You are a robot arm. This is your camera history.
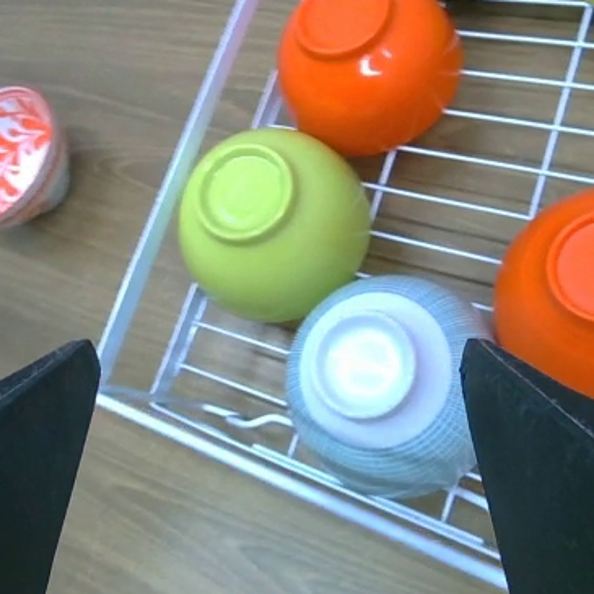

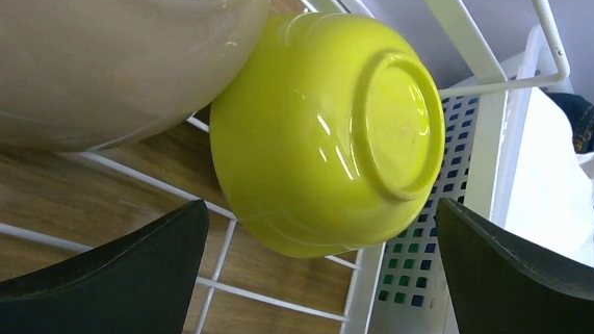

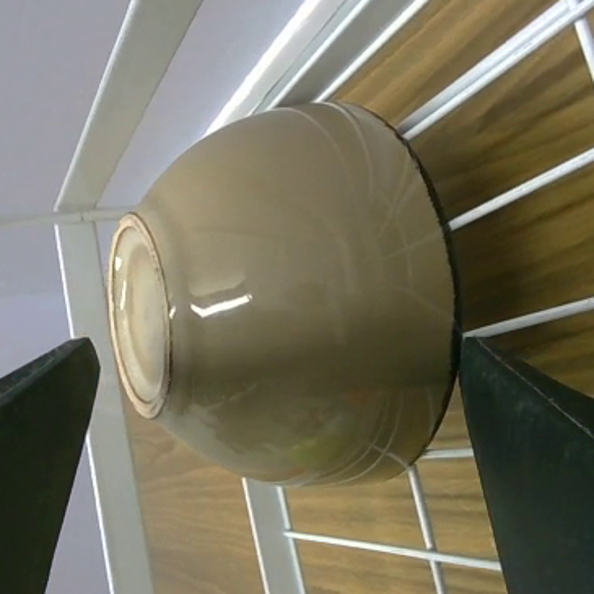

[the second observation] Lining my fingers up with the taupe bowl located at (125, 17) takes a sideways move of 4 centimetres left.
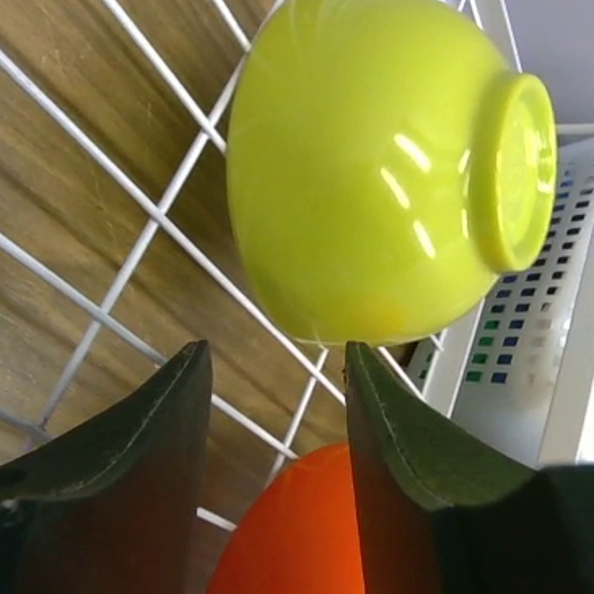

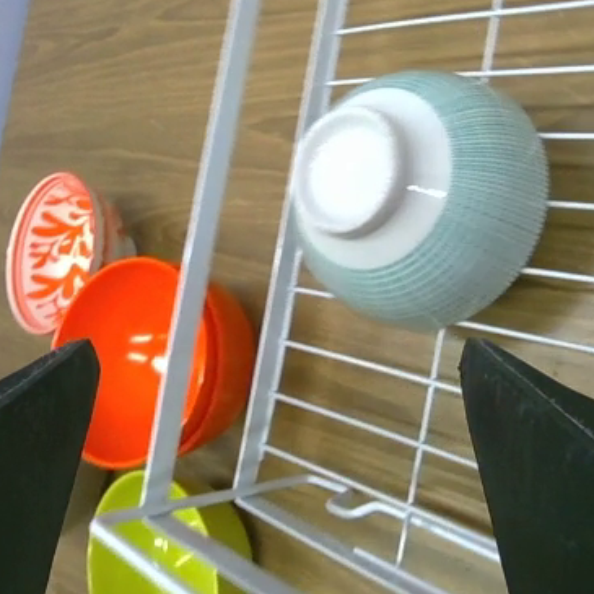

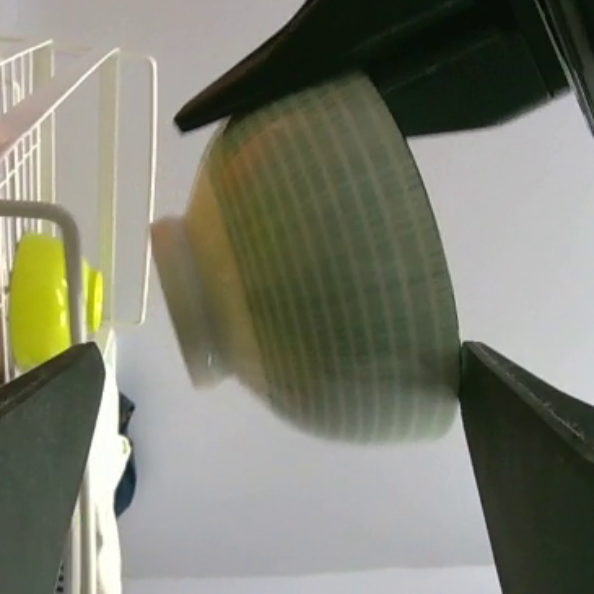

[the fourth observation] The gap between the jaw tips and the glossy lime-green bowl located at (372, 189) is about 4 centimetres.
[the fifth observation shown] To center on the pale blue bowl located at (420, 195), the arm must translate right.
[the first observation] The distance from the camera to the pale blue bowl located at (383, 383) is 27 centimetres.
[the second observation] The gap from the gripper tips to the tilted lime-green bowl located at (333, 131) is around 3 centimetres.
